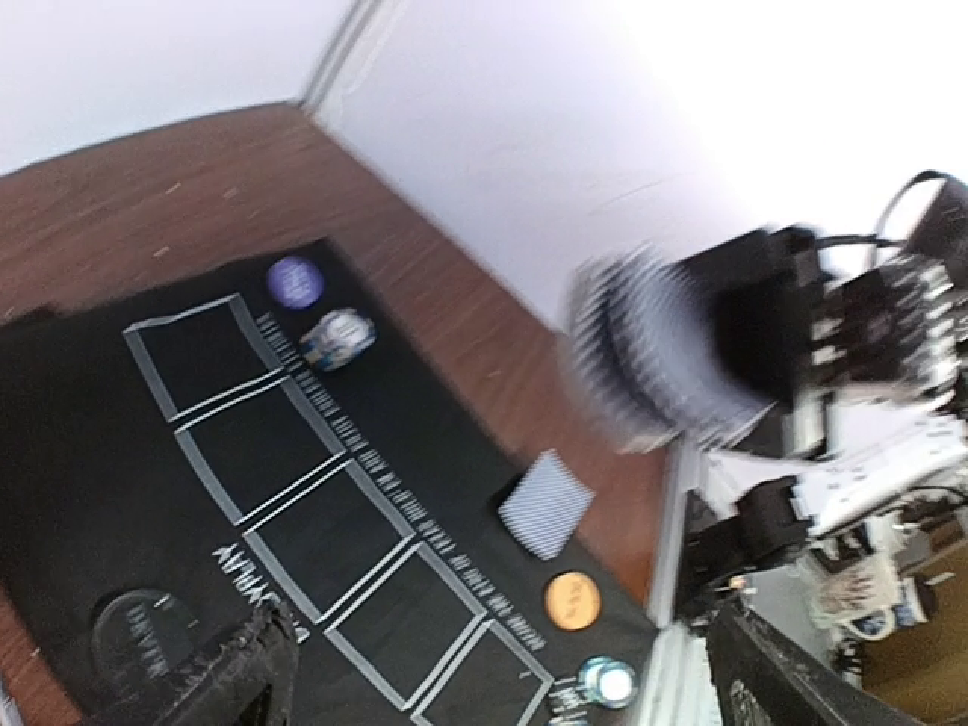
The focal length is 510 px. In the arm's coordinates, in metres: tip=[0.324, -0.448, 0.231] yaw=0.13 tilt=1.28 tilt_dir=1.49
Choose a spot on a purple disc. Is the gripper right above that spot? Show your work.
Purple disc: at (294, 279)
Going straight down, the gripper lands at: (276, 701)
Offset right in the picture ≈ -0.076 m, after correcting for the viewing angle (in raw pixels, the point is right of the landing spot)
Offset up in the picture ≈ 0.309 m
Picture right, in the arm's axes = (cos(yaw), sin(yaw)) = (cos(0.13), sin(0.13)) = (0.992, 0.130)
Picture up, in the arm's axes = (-sin(yaw), cos(yaw)) = (-0.130, 0.992)
Move = offset right · picture right + offset up · picture up = -0.076 · (0.992, 0.130) + 0.309 · (-0.130, 0.992) = (-0.116, 0.297) m
New position = tip + move = (0.324, -0.448) + (-0.116, 0.297) = (0.208, -0.151) m
Length of the move = √((-0.116)² + 0.297²) = 0.319 m
Lined up (within 0.02 m)? 0.319 ≥ 0.02, so no
